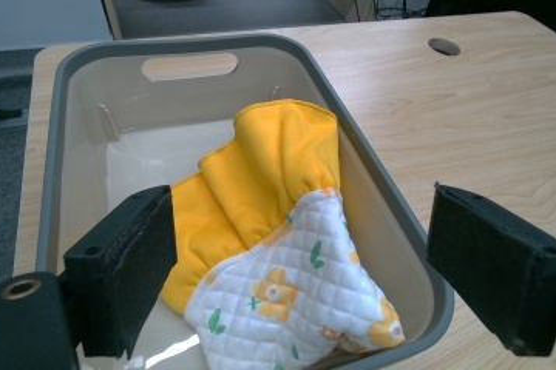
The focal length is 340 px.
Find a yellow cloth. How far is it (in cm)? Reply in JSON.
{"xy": [277, 164], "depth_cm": 20.7}
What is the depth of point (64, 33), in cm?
120.7
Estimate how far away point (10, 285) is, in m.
0.06
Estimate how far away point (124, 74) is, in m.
0.28
